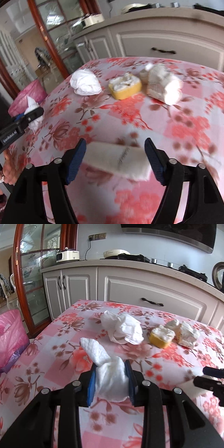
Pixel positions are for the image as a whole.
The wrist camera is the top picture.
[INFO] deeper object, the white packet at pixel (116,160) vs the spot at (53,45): spot at (53,45)
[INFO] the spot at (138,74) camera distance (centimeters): 27.0
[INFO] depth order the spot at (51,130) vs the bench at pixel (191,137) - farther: spot at (51,130)
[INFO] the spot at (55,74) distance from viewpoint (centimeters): 233.0
